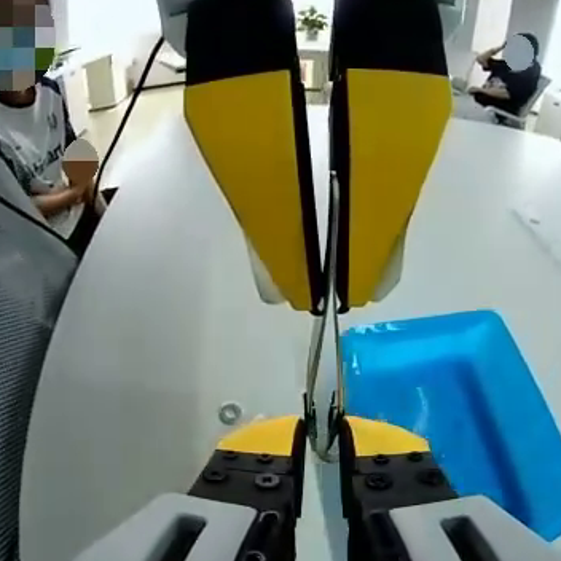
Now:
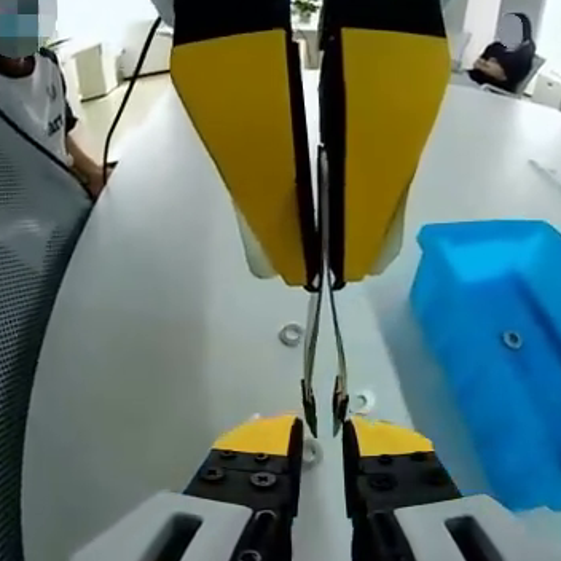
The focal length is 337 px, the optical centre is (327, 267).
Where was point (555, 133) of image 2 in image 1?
[549, 171]
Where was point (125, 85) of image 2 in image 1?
[130, 96]
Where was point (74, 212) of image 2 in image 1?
[61, 275]
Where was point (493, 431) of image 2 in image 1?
hidden
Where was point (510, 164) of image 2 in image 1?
[490, 219]
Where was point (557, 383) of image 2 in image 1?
[480, 473]
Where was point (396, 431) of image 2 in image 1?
on the gripper
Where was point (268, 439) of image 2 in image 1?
on the gripper
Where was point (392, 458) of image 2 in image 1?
on the gripper
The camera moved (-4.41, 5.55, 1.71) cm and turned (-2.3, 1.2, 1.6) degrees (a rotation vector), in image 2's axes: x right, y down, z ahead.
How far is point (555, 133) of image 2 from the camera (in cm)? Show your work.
Match in image 1: (549, 171)
Lens distortion: too large to triangulate
Depth by eye ≈ 61.2 cm
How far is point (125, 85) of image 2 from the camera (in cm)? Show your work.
Match in image 1: (130, 96)
Lens distortion: too large to triangulate
Depth by eye ≈ 324.5 cm
